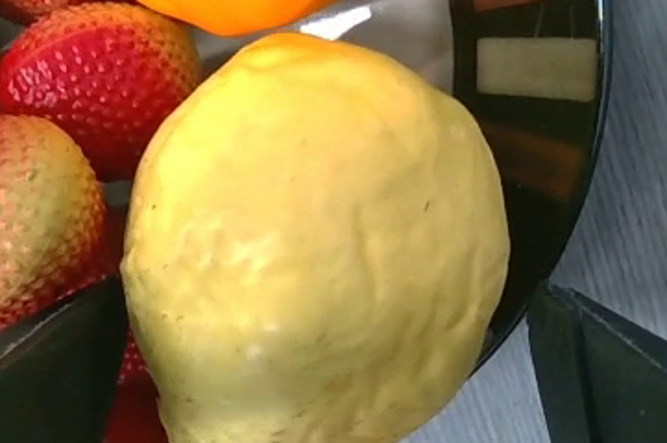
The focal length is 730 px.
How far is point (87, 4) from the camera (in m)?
0.145
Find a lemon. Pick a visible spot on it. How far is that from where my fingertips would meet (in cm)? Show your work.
Where the fingertips would meet: pixel (327, 304), depth ≈ 14.9 cm
Lemon: pixel (320, 253), depth ≈ 11.3 cm
Ahead = object depth − fingertip depth = 11.3 − 14.9 = -3.6 cm
Right of the fingertips ≈ 0.0 cm
Down from the fingertips ≈ -1.2 cm
Straight-line distance = √(ahead² + right² + down²) = √((-3.6)² + 0.0² + (-1.2)²) = 3.8 cm
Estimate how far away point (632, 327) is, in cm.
11.7
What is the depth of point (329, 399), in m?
0.119
